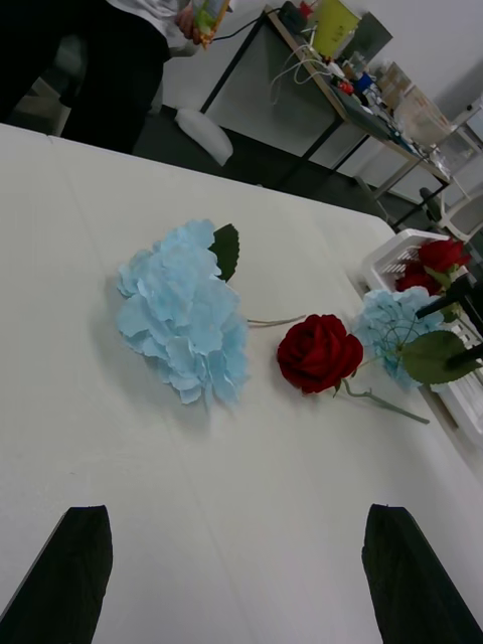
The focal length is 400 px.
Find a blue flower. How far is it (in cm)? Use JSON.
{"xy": [176, 305], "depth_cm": 31.5}
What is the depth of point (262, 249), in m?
0.570
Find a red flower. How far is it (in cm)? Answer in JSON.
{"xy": [316, 354], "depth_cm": 41.4}
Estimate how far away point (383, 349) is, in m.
0.595
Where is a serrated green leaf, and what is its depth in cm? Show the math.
Pixel: (428, 358)
Endpoints: (409, 375), (463, 343)
Size in pixels = √((463 − 409)² + (375 − 343)²) = 63 px
True size ≈ 8.2 cm
Depth = focal length × true size ÷ size in pixels = 400 × 8.2 ÷ 63 = 52.1 cm
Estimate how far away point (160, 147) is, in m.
1.975
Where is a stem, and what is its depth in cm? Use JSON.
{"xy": [366, 394], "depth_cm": 53.1}
